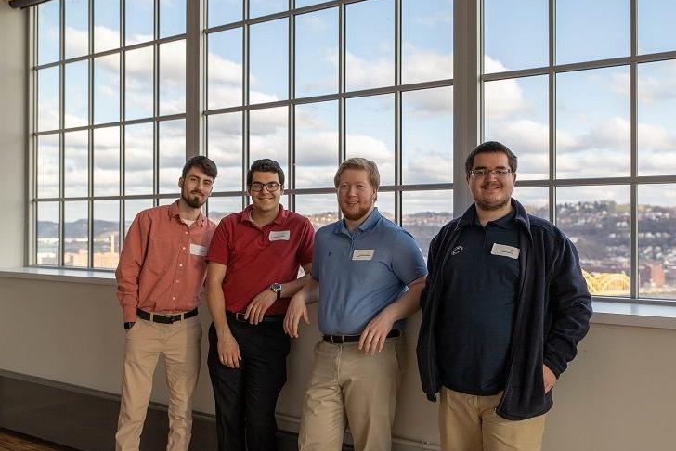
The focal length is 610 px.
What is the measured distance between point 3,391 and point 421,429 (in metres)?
3.33

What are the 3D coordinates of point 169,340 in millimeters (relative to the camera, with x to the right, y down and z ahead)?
(-883, 601, 3184)

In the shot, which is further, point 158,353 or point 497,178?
point 158,353

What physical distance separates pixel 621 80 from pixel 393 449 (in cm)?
197

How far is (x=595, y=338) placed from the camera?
237 cm

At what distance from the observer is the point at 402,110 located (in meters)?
3.26

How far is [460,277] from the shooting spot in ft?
7.26

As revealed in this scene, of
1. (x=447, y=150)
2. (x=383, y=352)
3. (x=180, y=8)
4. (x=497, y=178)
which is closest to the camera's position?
(x=497, y=178)

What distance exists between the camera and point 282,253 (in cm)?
295

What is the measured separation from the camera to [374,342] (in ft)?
7.95

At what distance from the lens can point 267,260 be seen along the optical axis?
2945 mm

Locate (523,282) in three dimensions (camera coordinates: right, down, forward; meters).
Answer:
(0.64, 0.20, 2.11)

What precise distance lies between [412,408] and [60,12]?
4.16m

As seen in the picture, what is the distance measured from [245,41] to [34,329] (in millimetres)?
2579

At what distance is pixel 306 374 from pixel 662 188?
1.90m

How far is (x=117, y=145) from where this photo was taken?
4.54 m

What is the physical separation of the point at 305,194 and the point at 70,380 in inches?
85.4

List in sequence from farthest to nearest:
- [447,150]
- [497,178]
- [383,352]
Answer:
[447,150], [383,352], [497,178]

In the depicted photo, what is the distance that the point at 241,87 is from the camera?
153 inches

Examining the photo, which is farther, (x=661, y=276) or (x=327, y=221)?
(x=327, y=221)

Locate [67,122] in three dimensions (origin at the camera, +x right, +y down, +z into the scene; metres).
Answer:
(-2.15, -0.81, 4.81)

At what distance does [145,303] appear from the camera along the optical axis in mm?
3145
